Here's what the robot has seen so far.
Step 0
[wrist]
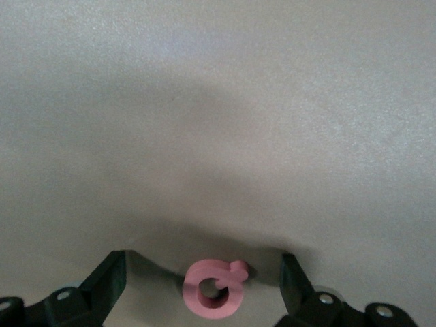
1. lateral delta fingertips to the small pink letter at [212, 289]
6 millimetres to the right or so.
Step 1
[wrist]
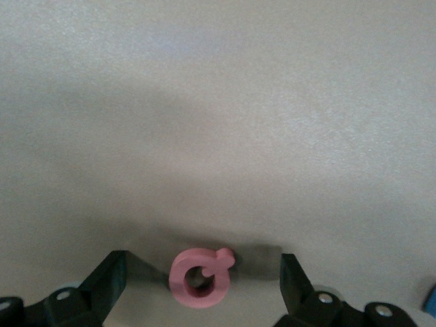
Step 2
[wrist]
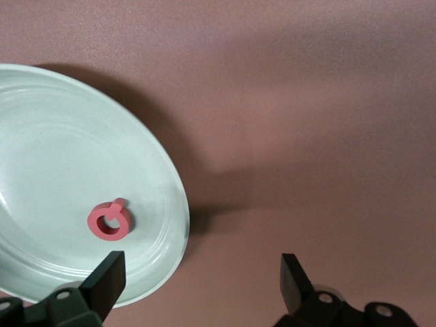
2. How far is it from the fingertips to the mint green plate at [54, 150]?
That's about 137 millimetres.
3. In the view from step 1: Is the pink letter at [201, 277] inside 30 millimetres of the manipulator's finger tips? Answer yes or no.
Yes.
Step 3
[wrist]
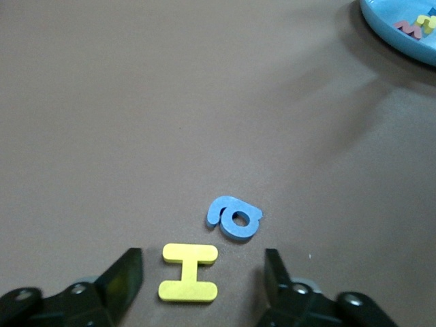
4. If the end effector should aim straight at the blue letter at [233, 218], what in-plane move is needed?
Move 19 millimetres to the right and 27 millimetres up.
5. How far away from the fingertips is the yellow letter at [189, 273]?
Estimated at 20 millimetres.
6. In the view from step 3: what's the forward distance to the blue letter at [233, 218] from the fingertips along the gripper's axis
It's 11 millimetres.
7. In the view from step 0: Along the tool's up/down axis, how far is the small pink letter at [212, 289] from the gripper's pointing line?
Approximately 6 millimetres down.
